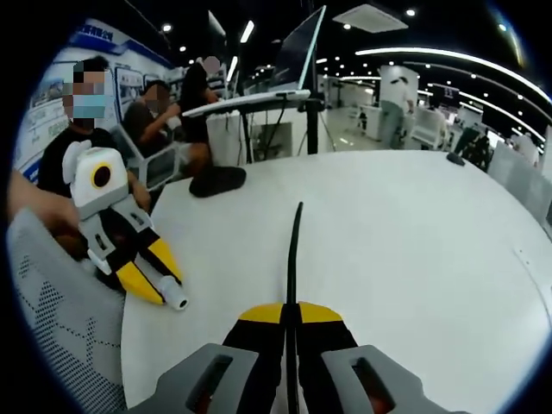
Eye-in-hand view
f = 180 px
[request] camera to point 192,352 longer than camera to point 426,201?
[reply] No
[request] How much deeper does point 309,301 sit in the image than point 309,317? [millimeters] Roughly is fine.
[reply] Along the viewing axis, point 309,301 lies beyond point 309,317 by 56 millimeters.
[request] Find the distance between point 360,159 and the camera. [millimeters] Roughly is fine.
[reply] Point 360,159 lies at roughly 396 millimeters from the camera.
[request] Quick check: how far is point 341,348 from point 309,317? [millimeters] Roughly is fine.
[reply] The straight-line distance between point 341,348 and point 309,317 is 29 millimeters.
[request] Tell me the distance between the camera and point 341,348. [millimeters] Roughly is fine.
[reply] From the viewpoint of this photo, point 341,348 is 54 millimeters away.
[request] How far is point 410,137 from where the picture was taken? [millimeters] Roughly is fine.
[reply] The estimated depth of point 410,137 from the camera is 2111 millimeters.
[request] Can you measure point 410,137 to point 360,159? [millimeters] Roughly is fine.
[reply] Point 410,137 and point 360,159 are 2678 millimeters apart.
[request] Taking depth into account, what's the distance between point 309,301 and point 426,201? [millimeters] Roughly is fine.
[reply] The distance separating point 309,301 and point 426,201 is roughly 274 millimeters.
